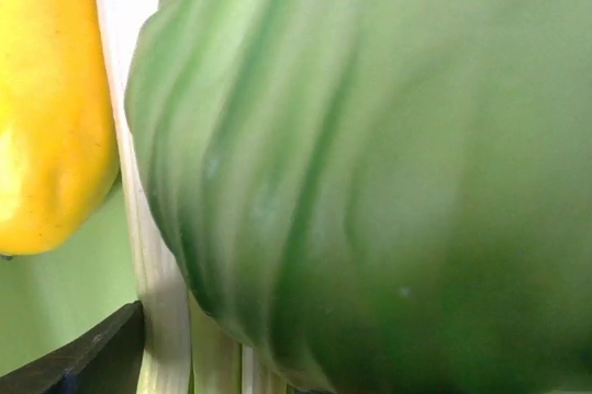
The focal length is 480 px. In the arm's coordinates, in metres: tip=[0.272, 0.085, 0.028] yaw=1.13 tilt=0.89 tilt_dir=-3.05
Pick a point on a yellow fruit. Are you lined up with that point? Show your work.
Yellow fruit: at (14, 112)
Where the gripper would land, going straight down: (216, 315)
Error right in the picture ≈ -0.039 m
Error up in the picture ≈ 0.060 m
Picture right, in the arm's axes = (cos(yaw), sin(yaw)) = (cos(1.13), sin(1.13)) = (0.427, 0.904)
Picture up, in the arm's axes = (-sin(yaw), cos(yaw)) = (-0.904, 0.427)
Move = error right * picture right + error up * picture up = -0.039 * (0.427, 0.904) + 0.060 * (-0.904, 0.427) = (-0.071, -0.010) m
New position = tip + move = (0.272, 0.085) + (-0.071, -0.010) = (0.201, 0.075) m
Distance to move = sqrt((-0.071)^2 + (-0.010)^2) = 0.072 m
Lined up (within 0.02 m)? 0.072 >= 0.02, so no
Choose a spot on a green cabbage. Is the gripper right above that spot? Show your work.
Green cabbage: at (415, 153)
Where the gripper would land, going straight down: (216, 315)
Error right in the picture ≈ 0.068 m
Error up in the picture ≈ 0.044 m
Picture right, in the arm's axes = (cos(yaw), sin(yaw)) = (cos(1.13), sin(1.13)) = (0.427, 0.904)
Picture up, in the arm's axes = (-sin(yaw), cos(yaw)) = (-0.904, 0.427)
Move = error right * picture right + error up * picture up = 0.068 * (0.427, 0.904) + 0.044 * (-0.904, 0.427) = (-0.011, 0.080) m
New position = tip + move = (0.272, 0.085) + (-0.011, 0.080) = (0.261, 0.165) m
Distance to move = sqrt((-0.011)^2 + 0.080^2) = 0.081 m
Lined up (within 0.02 m)? 0.081 >= 0.02, so no
